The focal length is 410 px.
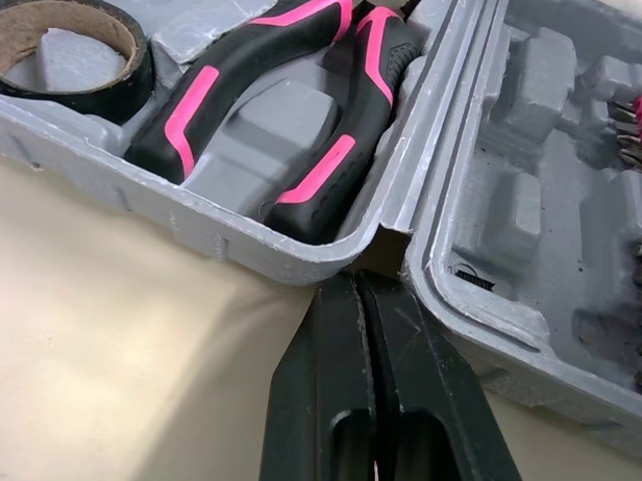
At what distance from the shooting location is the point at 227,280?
0.09 metres

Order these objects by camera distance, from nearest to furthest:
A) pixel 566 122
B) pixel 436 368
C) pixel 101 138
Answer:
pixel 436 368 → pixel 101 138 → pixel 566 122

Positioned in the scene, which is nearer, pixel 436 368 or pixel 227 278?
pixel 436 368

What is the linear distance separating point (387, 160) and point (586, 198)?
0.236ft

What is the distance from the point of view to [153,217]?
86mm

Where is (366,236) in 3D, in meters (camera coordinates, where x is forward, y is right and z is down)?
(0.082, 0.009, -0.001)

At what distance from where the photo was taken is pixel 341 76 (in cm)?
13.1

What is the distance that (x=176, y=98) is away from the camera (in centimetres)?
9.3

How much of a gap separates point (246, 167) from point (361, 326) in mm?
55

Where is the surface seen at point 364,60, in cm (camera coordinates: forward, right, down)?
(11.8, 1.2, -5.1)

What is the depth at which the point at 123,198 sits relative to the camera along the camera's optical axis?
8.5 centimetres

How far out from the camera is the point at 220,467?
2.84 inches

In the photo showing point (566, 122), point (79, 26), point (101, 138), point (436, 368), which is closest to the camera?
point (436, 368)

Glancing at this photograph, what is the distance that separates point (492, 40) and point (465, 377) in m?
0.13

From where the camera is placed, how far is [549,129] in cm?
13.6

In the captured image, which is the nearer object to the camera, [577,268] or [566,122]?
[577,268]

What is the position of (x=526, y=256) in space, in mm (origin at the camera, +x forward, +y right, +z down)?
(107, 54, 4)

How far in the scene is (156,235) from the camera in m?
0.09

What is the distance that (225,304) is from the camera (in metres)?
0.08

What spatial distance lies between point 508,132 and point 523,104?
0.036 ft

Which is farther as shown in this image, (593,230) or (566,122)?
(566,122)

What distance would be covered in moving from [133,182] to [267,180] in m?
0.04

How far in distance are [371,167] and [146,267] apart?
5.6 centimetres
